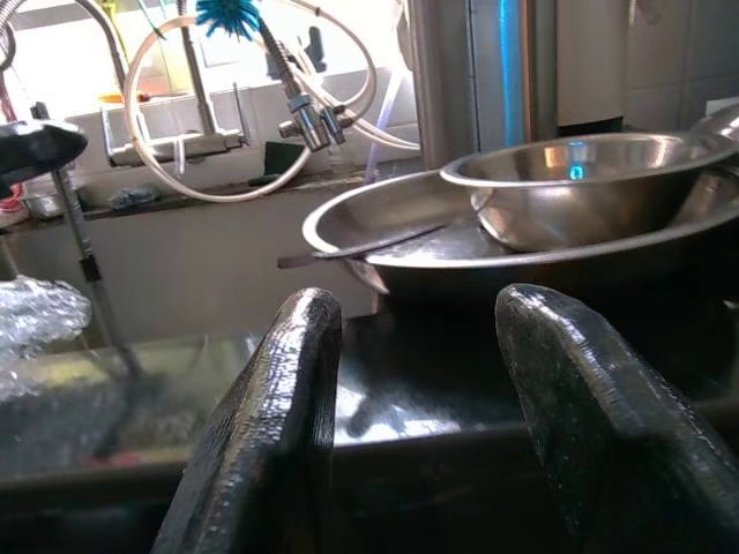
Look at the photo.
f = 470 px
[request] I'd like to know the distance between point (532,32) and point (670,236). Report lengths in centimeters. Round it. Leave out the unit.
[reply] 24
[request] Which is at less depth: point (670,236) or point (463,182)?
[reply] point (670,236)
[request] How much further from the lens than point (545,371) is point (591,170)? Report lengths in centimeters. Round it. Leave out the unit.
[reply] 17
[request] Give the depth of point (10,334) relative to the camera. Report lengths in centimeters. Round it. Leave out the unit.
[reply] 18
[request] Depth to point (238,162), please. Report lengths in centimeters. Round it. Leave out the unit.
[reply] 64
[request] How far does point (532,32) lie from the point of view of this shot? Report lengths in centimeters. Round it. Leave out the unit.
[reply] 33
